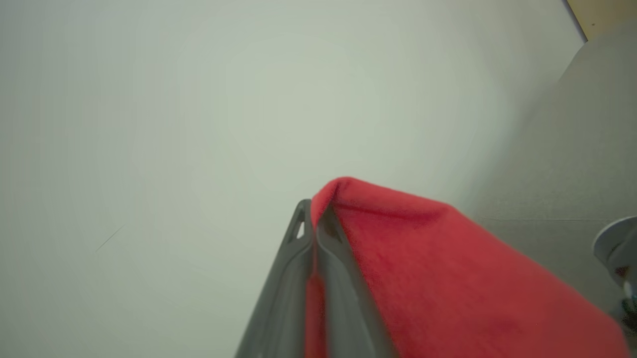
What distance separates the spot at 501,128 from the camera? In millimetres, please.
918 mm

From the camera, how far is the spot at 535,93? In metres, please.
1.014 m

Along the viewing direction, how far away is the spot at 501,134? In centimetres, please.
90.1 cm

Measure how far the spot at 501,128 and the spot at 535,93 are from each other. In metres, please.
0.305 m

